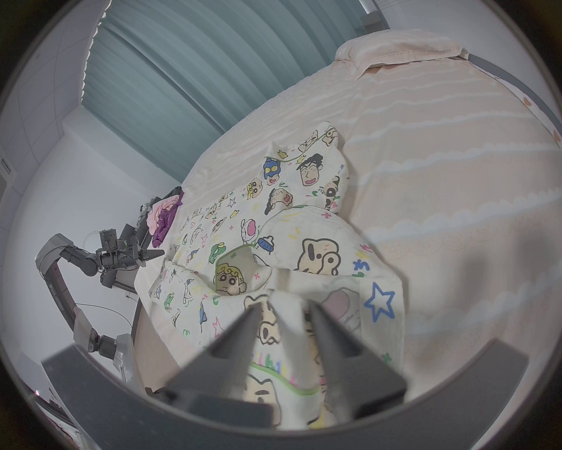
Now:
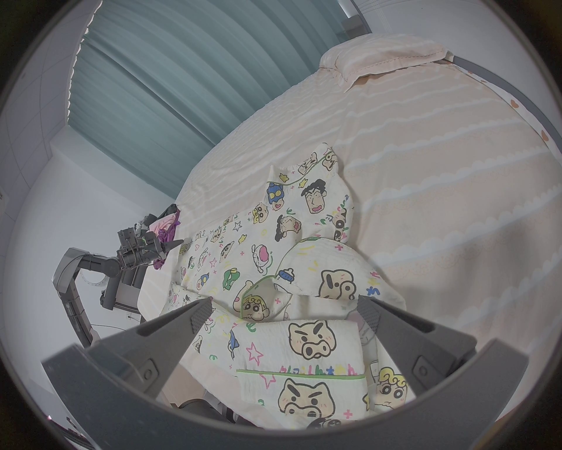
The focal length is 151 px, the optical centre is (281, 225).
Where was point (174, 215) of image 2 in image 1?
[177, 197]
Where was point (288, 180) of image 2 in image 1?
[287, 157]
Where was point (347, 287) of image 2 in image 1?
[330, 259]
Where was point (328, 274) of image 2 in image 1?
[311, 244]
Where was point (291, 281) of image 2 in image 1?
[270, 251]
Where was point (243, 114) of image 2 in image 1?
[256, 103]
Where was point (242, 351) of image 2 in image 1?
[209, 326]
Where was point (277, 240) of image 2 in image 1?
[266, 213]
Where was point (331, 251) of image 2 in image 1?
[317, 218]
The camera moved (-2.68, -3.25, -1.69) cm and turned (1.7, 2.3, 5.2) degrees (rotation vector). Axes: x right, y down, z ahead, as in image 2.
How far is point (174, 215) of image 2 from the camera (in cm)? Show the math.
Match in image 1: (177, 197)
Lens distortion: too large to triangulate
Depth ~ 82.7 cm
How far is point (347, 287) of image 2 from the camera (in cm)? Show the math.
Match in image 1: (330, 259)
Lens distortion: too large to triangulate
Depth ~ 13.2 cm
